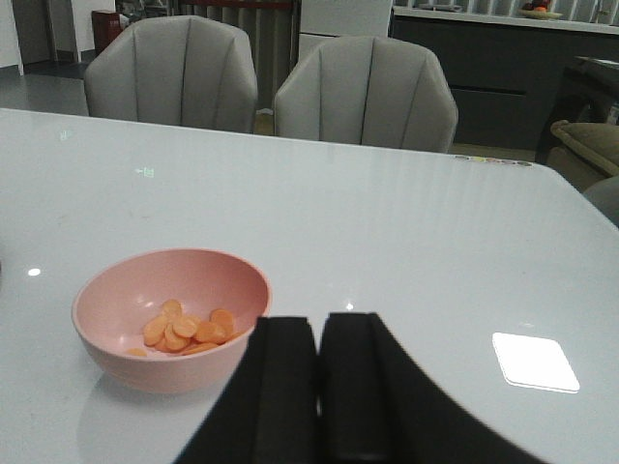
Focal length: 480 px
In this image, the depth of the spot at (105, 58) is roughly 1.299m.
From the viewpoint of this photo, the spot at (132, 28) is 1.350m away.
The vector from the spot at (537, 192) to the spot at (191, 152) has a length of 0.560m.
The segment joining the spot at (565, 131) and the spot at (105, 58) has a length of 1.391m.
